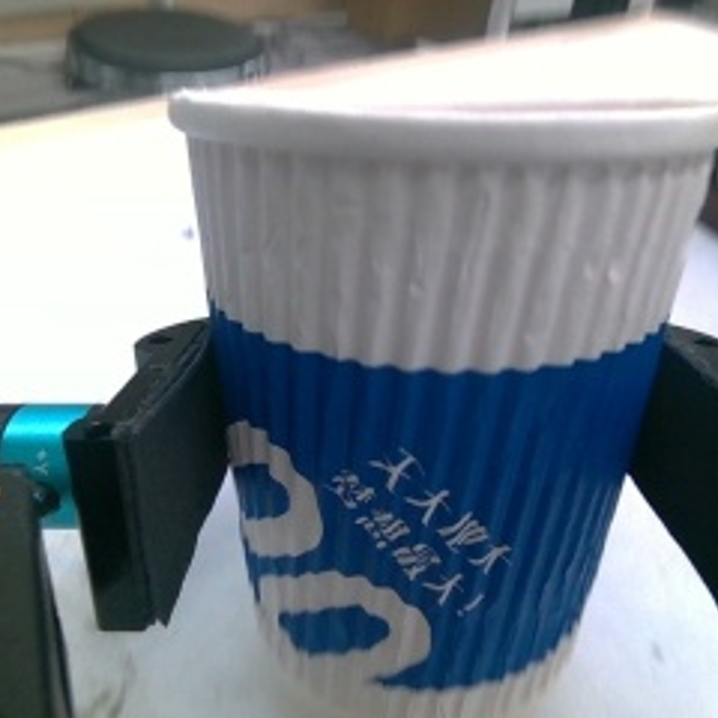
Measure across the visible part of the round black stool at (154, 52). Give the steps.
Actual size ≈ 29.5 cm
Opposite edges: (67, 52), (261, 52)
Size in pixels = 261 − 67 = 194 px
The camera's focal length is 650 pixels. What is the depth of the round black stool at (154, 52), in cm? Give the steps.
Distance from the camera = focal length × actual size ÷ size in pixels = 650 × 29.5 ÷ 194 = 98.8 cm
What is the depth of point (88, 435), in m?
0.069
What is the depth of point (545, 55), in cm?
45.0
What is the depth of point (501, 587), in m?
0.079
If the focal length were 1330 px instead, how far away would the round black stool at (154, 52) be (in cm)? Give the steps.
Distance from the camera = focal length × actual size ÷ size in pixels = 1330 × 29.5 ÷ 194 = 202.2 cm
